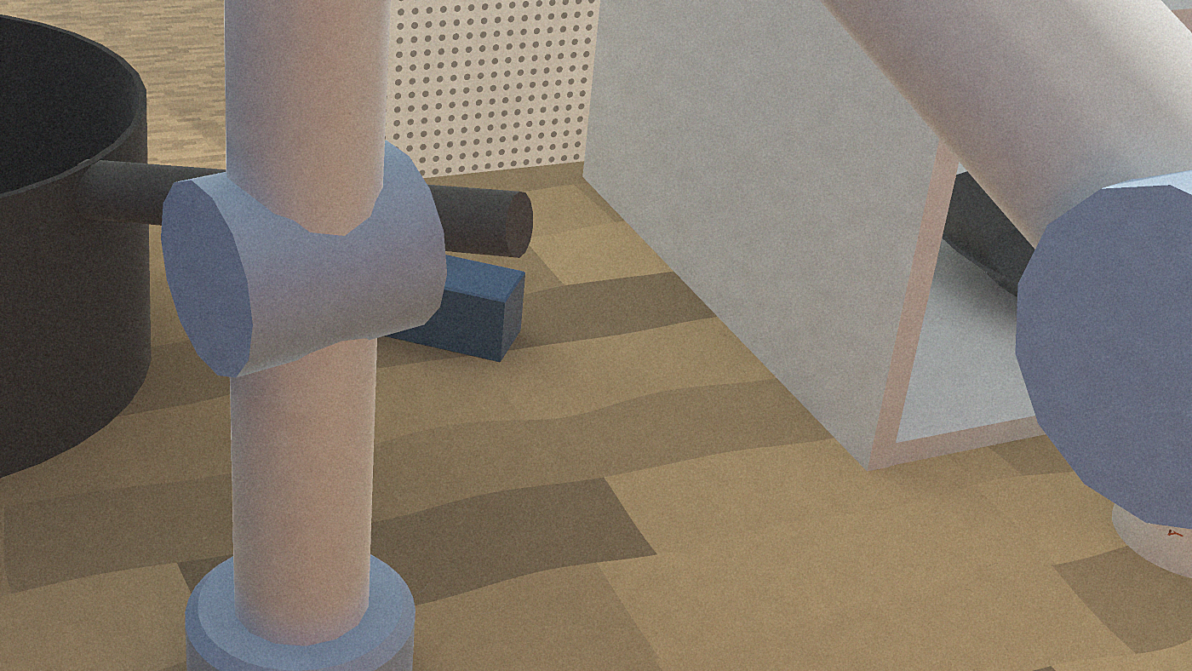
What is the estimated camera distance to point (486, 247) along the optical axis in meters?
0.53

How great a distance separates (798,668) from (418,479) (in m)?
0.17

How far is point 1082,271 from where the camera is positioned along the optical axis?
0.845 ft

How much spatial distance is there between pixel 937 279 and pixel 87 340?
40.2cm

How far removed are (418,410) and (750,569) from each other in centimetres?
15.8

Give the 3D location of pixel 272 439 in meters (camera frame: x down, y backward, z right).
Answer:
(0.029, -0.464, -0.091)

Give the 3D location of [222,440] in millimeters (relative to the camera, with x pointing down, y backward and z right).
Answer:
(41, -650, -147)

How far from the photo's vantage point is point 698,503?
0.64 m

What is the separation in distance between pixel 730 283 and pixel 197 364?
24.0 cm

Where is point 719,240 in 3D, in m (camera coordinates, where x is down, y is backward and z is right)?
(-0.044, -0.762, 0.057)

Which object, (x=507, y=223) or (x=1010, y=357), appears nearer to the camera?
(x=507, y=223)

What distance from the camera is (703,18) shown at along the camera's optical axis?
0.75 m

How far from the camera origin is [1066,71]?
259mm

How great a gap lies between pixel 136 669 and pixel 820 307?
31.2cm

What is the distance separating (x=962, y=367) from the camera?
28.81 inches

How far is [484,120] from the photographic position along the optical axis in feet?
7.00

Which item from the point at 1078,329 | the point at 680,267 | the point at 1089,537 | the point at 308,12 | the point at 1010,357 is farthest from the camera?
the point at 680,267

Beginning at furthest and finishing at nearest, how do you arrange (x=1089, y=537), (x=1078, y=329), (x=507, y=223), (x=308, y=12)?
(x=1089, y=537) > (x=507, y=223) > (x=308, y=12) > (x=1078, y=329)

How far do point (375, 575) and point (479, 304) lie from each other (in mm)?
197

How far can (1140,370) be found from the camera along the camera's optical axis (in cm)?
25.4

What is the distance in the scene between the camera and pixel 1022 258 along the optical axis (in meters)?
0.82

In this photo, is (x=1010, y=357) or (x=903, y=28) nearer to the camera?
(x=903, y=28)

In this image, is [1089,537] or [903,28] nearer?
[903,28]
